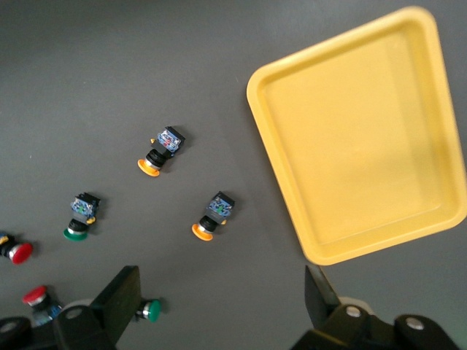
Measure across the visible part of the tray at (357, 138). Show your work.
Physical size ≈ 33.5 cm
Opposite edges: (332, 38), (407, 241)
Size in pixels = √((407 − 332)² + (241 − 38)²) = 216 px
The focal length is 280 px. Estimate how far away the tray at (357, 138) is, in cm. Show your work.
Distance = focal length × physical size / size in pixels = 280 × 33.5 / 216 = 43.4 cm
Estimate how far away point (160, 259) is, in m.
0.52
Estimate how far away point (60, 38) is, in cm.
42.4
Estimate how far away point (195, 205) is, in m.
0.49
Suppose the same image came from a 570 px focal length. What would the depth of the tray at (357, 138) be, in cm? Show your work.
Distance = focal length × physical size / size in pixels = 570 × 33.5 / 216 = 88.4 cm
